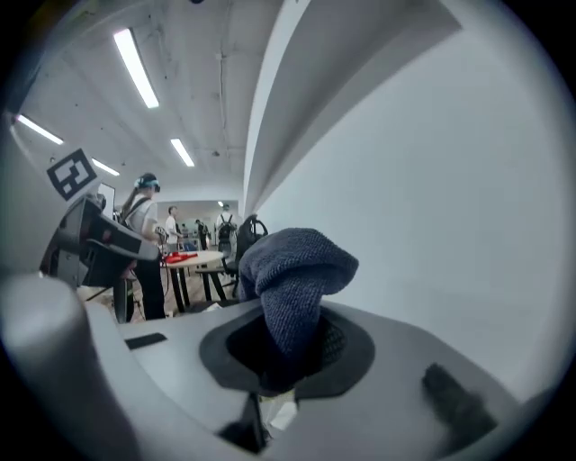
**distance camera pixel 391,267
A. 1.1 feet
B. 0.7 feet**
B.

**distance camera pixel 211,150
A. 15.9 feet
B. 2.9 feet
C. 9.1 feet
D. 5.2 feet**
C.

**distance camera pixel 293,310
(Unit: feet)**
0.2 feet

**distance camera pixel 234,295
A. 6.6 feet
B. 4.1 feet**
A.

